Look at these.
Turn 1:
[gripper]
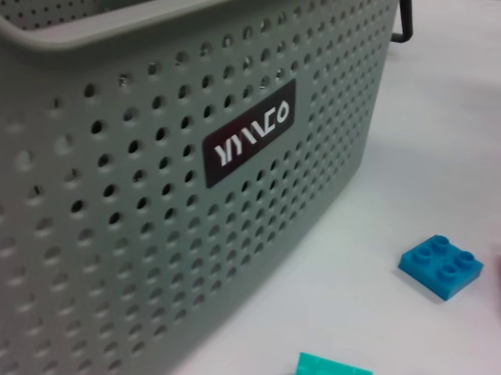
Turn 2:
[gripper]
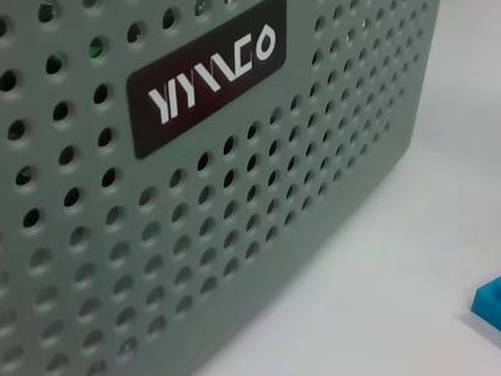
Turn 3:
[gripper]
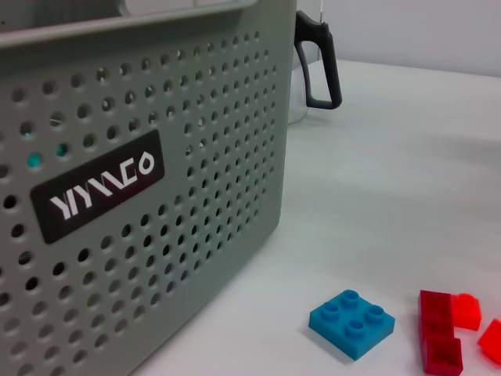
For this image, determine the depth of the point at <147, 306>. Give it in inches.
8.4 in
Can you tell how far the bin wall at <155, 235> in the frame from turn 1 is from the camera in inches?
6.4 in
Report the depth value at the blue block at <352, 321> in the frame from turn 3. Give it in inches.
9.6 in
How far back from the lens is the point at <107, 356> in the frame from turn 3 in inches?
7.8 in
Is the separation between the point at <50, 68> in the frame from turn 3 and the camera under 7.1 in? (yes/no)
Yes
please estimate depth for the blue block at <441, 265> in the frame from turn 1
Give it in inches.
10.2 in
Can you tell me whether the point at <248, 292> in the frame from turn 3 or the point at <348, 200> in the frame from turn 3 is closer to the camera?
The point at <248, 292> in the frame from turn 3
